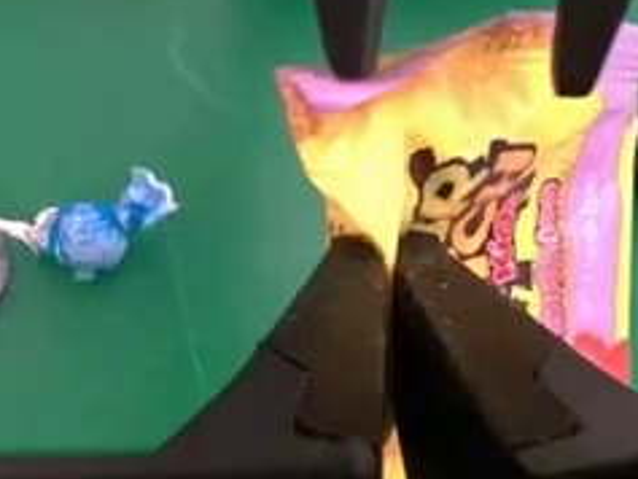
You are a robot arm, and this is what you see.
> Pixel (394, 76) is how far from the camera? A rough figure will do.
around 4 inches
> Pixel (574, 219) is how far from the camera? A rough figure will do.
around 5 inches
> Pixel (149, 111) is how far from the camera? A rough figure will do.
around 12 inches
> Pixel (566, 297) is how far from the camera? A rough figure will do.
around 5 inches
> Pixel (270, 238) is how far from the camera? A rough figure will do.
around 11 inches
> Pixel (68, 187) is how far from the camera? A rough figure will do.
around 11 inches
